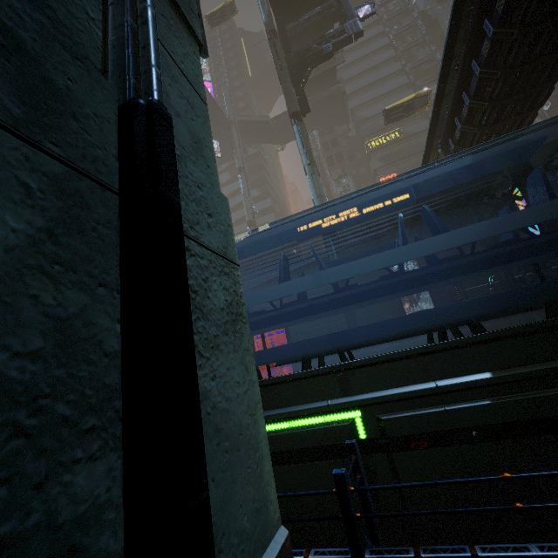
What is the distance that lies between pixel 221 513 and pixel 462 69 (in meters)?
14.9

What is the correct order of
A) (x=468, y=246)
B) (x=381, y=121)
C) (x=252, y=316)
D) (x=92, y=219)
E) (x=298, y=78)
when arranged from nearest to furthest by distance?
(x=92, y=219) → (x=252, y=316) → (x=298, y=78) → (x=468, y=246) → (x=381, y=121)

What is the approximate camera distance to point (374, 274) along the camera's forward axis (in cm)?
2756

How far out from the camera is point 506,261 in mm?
4293

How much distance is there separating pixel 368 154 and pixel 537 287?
44067 millimetres

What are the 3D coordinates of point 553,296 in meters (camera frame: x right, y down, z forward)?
(3.29, 0.20, 3.34)

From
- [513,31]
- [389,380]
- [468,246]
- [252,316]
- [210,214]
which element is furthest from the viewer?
[468,246]

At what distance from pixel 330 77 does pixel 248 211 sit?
20612mm

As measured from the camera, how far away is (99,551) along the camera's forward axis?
0.77 metres

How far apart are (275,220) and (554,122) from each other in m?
40.7

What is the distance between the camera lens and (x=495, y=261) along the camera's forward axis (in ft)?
14.1

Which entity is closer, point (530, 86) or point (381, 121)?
point (530, 86)

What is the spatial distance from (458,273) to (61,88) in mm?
5063

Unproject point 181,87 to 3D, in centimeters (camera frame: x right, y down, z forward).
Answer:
(-82, -161, 235)

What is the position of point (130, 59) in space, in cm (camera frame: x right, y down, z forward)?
(-94, -139, 177)

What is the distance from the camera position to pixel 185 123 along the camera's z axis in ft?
7.26

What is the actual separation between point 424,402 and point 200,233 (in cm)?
329

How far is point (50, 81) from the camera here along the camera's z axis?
1.07 metres

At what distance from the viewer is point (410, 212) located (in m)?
37.3

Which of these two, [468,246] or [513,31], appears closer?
[513,31]

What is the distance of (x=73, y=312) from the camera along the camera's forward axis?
0.90 m

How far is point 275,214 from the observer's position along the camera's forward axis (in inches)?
1973

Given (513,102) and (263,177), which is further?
(263,177)
